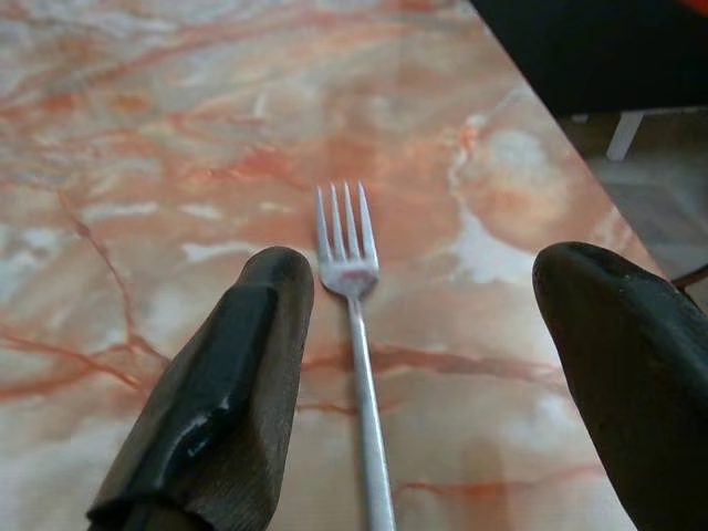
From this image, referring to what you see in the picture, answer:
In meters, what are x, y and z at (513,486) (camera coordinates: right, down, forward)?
(0.044, 0.061, 0.123)

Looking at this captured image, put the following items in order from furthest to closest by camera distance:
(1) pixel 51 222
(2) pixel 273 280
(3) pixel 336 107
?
1. (3) pixel 336 107
2. (1) pixel 51 222
3. (2) pixel 273 280

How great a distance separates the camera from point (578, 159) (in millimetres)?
229

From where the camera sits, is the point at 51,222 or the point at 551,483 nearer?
the point at 551,483

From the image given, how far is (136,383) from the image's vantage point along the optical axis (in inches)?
5.94

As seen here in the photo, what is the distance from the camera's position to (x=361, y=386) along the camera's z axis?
0.479ft

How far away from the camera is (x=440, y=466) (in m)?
0.13

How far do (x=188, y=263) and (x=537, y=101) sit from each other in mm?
224

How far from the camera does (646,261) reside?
176 mm

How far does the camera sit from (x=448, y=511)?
11.9cm

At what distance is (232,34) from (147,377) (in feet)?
1.09

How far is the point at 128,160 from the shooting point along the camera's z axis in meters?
0.25

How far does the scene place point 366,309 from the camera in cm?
16.9

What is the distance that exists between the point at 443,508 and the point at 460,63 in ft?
0.95

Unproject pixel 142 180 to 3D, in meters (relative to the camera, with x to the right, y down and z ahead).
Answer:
(-0.112, -0.044, 0.236)

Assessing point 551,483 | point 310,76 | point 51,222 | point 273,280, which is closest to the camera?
point 273,280

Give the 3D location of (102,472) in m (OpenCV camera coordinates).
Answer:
(-0.073, 0.061, 0.130)

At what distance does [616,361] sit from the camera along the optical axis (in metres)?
0.07

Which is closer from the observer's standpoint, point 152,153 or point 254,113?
point 152,153

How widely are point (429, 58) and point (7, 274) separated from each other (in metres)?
0.29

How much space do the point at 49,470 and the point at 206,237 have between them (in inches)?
4.08

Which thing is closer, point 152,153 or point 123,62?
point 152,153

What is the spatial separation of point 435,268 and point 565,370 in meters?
0.09
